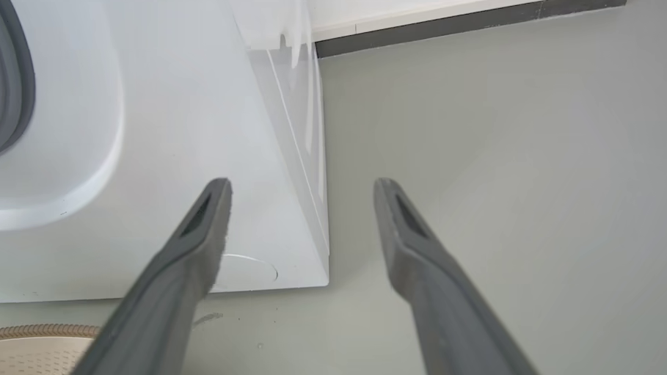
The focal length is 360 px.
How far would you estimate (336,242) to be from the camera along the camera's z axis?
55.3cm

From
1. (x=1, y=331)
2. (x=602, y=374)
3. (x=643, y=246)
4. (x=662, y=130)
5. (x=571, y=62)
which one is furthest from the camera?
(x=571, y=62)

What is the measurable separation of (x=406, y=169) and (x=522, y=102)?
25.1cm

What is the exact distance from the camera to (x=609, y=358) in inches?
16.54

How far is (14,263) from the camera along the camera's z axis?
1.346 feet

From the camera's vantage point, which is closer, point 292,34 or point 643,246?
point 292,34

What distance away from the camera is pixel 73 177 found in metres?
0.313

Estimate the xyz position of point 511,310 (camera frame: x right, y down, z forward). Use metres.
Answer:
(0.212, 0.147, 0.463)

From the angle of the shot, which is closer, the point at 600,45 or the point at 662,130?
the point at 662,130

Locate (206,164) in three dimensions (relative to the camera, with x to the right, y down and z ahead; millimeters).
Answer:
(-102, -19, 281)

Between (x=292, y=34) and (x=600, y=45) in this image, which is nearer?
(x=292, y=34)

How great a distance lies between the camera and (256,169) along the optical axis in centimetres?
28.9

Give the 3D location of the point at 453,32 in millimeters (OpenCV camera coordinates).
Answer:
(267, -351, 827)

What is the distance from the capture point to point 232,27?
0.194 m

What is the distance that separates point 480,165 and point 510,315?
0.779 feet

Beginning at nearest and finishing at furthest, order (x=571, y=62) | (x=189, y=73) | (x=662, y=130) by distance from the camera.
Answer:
(x=189, y=73) → (x=662, y=130) → (x=571, y=62)

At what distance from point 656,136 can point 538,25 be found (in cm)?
35.0

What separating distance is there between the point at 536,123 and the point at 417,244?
64.4cm

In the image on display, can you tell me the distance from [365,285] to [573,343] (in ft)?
0.788

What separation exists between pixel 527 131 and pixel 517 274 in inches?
10.35

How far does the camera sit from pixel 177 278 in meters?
0.074

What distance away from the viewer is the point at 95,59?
219 mm

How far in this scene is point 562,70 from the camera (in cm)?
70.6
